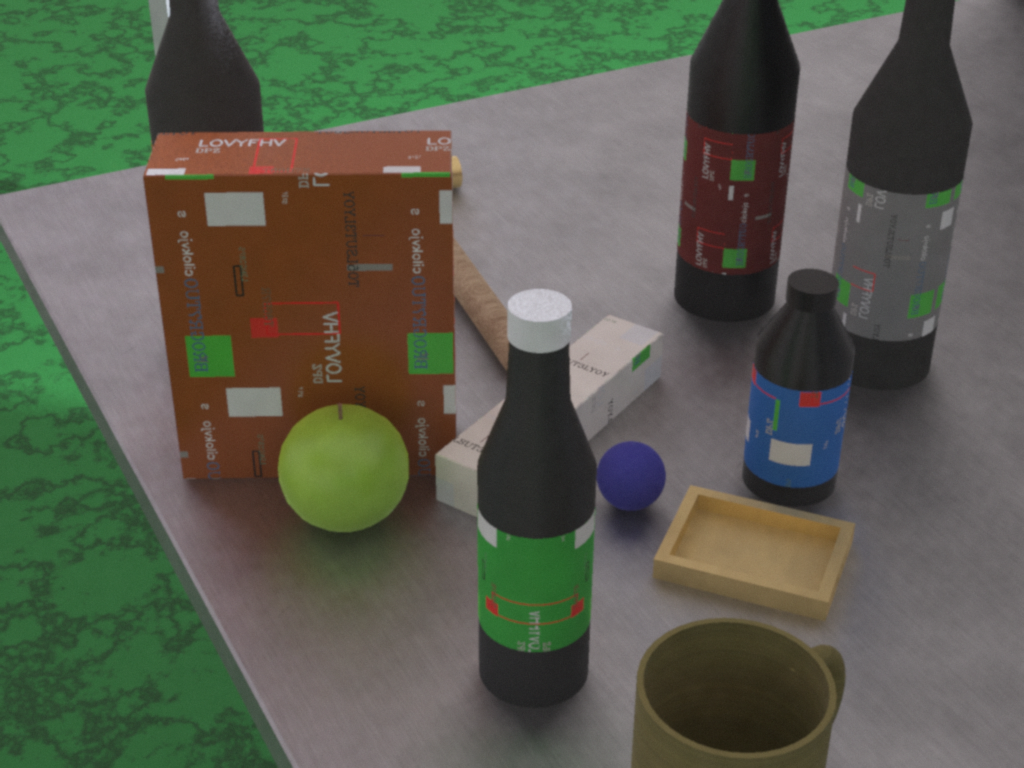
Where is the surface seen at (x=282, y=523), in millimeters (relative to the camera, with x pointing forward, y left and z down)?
(991, 140, 85)

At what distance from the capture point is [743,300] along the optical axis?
1182mm

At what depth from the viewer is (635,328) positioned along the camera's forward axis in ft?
3.654

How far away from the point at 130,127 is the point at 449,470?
2.465 m

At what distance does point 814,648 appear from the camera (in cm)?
76.6

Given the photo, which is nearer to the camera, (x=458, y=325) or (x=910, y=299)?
(x=910, y=299)

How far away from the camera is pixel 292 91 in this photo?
11.250 ft

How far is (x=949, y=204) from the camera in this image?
1.048 metres

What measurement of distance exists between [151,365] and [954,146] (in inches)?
22.12

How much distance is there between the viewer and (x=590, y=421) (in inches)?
41.62

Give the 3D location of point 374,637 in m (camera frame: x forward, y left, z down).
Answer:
(0.907, 0.077, 0.142)

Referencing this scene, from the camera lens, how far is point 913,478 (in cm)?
103.3

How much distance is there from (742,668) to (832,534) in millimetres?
219

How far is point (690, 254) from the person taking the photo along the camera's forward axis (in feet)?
3.863

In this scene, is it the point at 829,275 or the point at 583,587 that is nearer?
the point at 583,587

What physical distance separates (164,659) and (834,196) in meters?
1.059

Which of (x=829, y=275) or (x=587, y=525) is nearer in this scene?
(x=587, y=525)
